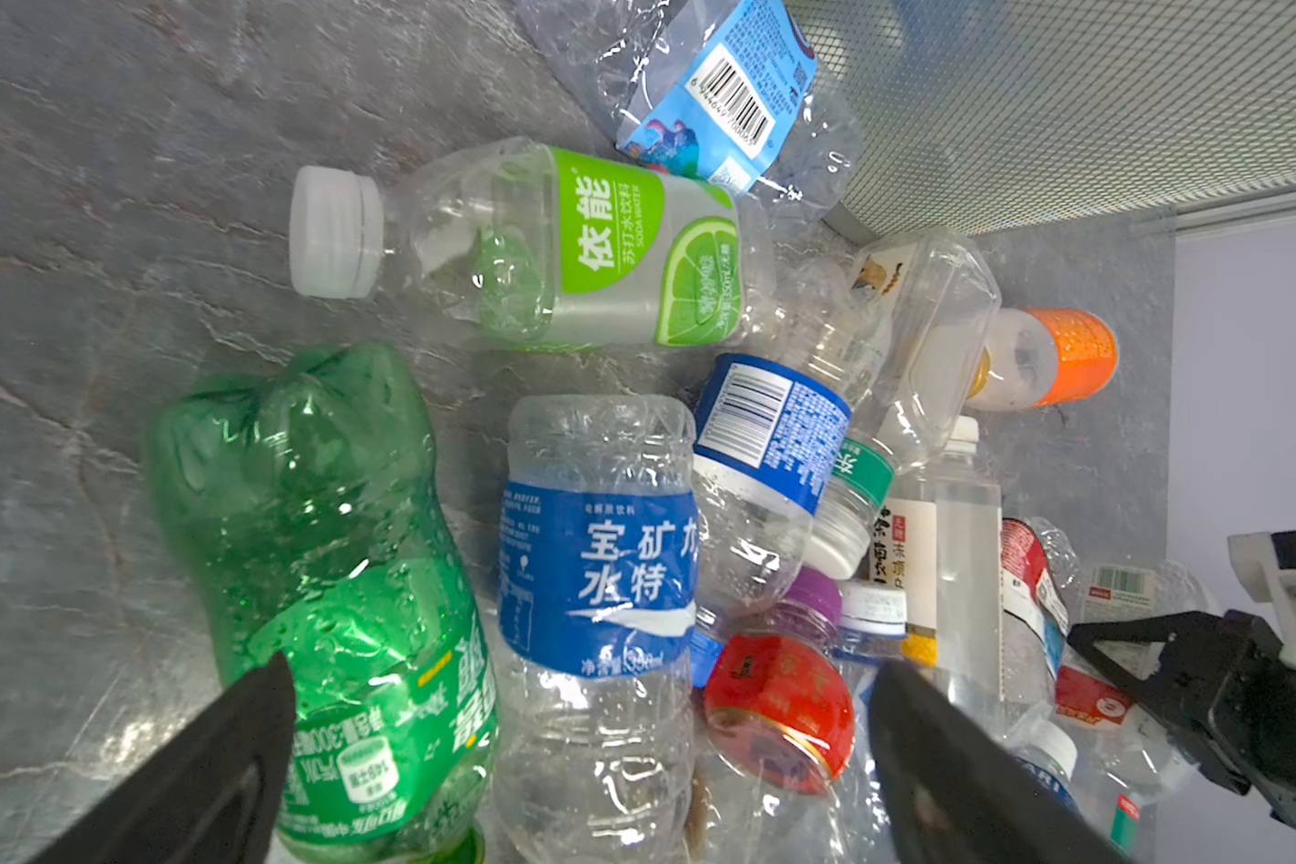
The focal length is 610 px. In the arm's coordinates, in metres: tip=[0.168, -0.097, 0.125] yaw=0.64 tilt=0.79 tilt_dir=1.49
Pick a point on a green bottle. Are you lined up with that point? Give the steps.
Green bottle: at (332, 555)
Going straight down, the gripper lands at: (415, 609)
Gap right in the picture ≈ -0.019 m
Gap up in the picture ≈ 0.014 m
Picture right, in the arm's axes = (cos(yaw), sin(yaw)) = (cos(0.64), sin(0.64)) = (0.802, 0.597)
Picture up, in the arm's axes = (-sin(yaw), cos(yaw)) = (-0.597, 0.802)
Move = gap right × picture right + gap up × picture up = -0.019 × (0.802, 0.597) + 0.014 × (-0.597, 0.802) = (-0.024, 0.000) m
Target = tip + move = (0.168, -0.097) + (-0.024, 0.000) = (0.144, -0.097) m
Distance to move = √((-0.024)² + 0.000²) = 0.024 m
Lined up (within 0.02 m)? 0.024 ≥ 0.02, so no
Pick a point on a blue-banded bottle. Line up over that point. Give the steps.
Blue-banded bottle: at (602, 574)
Going straight down, the gripper lands at: (415, 609)
Gap right in the picture ≈ 0.053 m
Gap up in the picture ≈ 0.002 m
Picture right, in the arm's axes = (cos(yaw), sin(yaw)) = (cos(0.64), sin(0.64)) = (0.802, 0.597)
Picture up, in the arm's axes = (-sin(yaw), cos(yaw)) = (-0.597, 0.802)
Move = gap right × picture right + gap up × picture up = 0.053 × (0.802, 0.597) + 0.002 × (-0.597, 0.802) = (0.041, 0.033) m
Target = tip + move = (0.168, -0.097) + (0.041, 0.033) = (0.209, -0.064) m
Distance to move = √(0.041² + 0.033²) = 0.053 m
Lined up already (within 0.02 m)? 0.053 ≥ 0.02, so no
